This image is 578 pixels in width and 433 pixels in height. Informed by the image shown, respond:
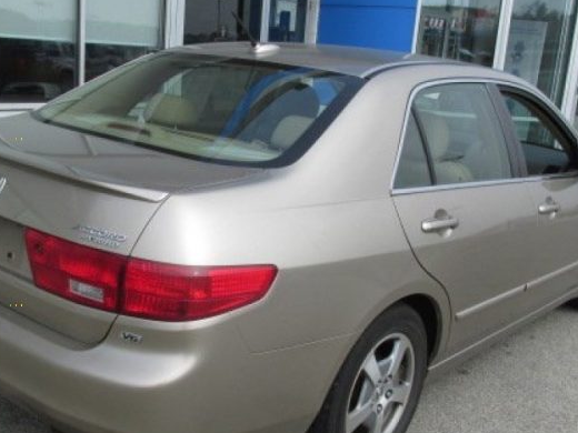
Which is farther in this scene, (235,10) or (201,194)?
(235,10)

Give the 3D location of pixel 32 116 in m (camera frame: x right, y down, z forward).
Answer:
(-1.13, -0.44, 3.39)

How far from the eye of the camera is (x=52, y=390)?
235cm

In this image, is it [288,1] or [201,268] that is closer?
[201,268]

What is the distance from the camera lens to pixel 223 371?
7.57 feet

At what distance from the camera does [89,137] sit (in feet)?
9.72

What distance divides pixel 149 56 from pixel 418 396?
2064 millimetres

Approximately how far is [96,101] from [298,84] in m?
0.95

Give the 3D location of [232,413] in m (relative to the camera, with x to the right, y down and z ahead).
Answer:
(-0.17, 0.61, 2.38)

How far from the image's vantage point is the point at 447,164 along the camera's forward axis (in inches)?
132

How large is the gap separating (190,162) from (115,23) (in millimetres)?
6355

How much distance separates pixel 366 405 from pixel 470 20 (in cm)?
892

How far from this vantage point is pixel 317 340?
2554 mm

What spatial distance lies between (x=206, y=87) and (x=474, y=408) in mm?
1975

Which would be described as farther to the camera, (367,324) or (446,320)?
(446,320)

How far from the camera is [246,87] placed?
10.5 ft

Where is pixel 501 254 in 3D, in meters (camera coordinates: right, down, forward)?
(0.96, 0.18, 3.60)

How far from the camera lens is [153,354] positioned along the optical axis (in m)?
2.24

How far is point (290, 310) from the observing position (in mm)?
2446

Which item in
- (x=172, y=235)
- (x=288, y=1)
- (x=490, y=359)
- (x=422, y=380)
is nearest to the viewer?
(x=172, y=235)

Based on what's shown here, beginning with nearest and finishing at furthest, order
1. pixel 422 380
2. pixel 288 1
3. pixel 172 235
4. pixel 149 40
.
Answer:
pixel 172 235 → pixel 422 380 → pixel 149 40 → pixel 288 1

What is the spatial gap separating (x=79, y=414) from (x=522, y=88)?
2875 millimetres

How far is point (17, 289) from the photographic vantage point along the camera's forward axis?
2493 mm
